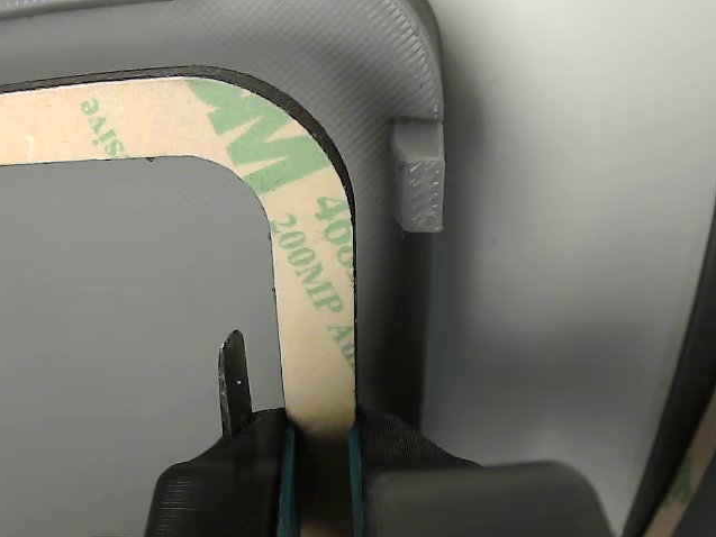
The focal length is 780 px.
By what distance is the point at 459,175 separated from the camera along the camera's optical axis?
0.194m

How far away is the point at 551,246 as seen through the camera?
0.200 m

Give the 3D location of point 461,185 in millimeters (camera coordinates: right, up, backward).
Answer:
(26, 21, -195)

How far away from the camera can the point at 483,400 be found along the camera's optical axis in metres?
0.226

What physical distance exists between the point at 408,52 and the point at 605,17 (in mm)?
68

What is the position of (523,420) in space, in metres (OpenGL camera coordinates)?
(0.050, -0.046, -0.228)

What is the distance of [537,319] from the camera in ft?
0.693

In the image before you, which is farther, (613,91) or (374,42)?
(613,91)

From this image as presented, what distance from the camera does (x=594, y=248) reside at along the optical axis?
0.654 feet

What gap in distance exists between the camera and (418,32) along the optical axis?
12.9 cm

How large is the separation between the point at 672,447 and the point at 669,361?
0.037 meters

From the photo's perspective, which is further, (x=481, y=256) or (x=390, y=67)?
(x=481, y=256)

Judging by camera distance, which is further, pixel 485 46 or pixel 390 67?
pixel 485 46

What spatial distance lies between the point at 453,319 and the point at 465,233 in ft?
0.087

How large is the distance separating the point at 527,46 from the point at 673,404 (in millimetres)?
122

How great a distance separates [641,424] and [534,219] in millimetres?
81

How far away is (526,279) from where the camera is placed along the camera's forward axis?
206 millimetres

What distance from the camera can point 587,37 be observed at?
0.172m

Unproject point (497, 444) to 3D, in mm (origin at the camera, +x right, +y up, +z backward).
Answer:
(43, -54, -233)

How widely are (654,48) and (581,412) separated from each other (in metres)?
0.113

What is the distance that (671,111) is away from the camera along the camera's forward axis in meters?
0.179
